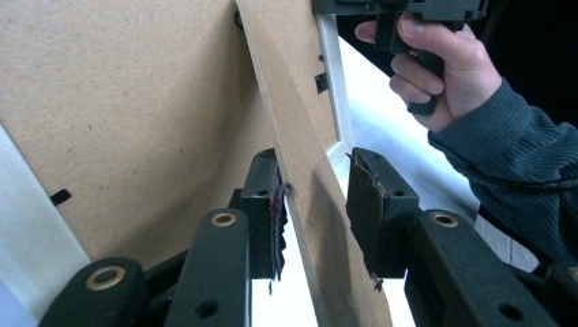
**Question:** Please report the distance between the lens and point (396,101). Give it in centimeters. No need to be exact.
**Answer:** 46

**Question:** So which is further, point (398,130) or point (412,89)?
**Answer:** point (398,130)

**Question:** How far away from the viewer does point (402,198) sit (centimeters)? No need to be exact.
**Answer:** 7

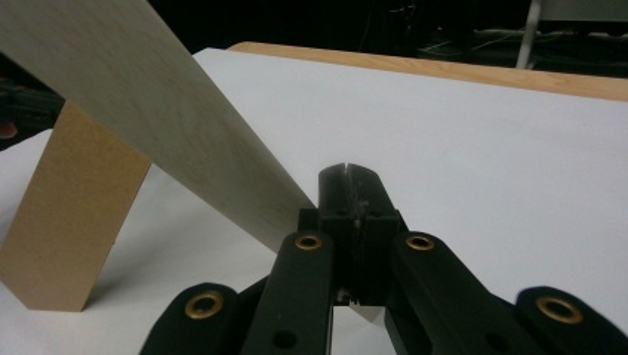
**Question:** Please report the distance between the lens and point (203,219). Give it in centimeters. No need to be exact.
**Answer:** 27

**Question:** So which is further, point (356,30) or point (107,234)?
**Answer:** point (356,30)

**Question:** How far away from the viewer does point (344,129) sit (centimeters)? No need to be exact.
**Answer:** 33

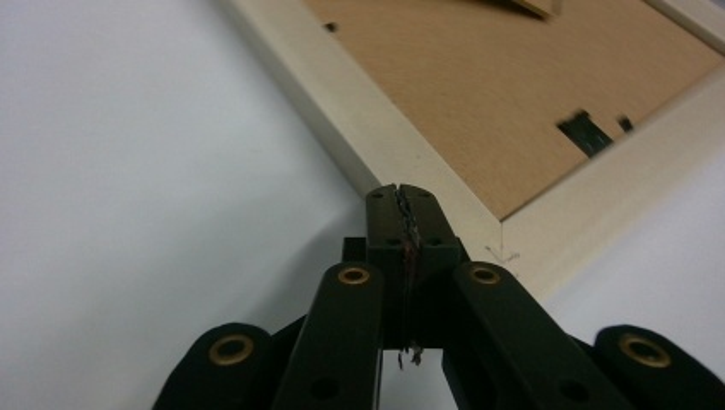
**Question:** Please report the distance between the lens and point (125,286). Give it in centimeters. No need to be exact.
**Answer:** 14

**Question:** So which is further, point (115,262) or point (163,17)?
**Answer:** point (163,17)

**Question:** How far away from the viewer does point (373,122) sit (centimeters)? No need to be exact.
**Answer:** 16

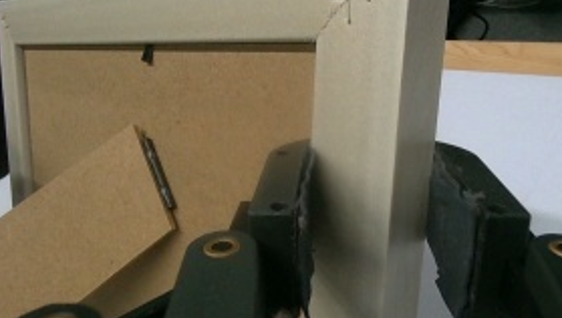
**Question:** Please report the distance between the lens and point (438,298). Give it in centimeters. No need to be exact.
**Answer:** 21

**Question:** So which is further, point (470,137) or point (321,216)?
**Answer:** point (470,137)

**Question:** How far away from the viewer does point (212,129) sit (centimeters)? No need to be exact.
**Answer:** 14

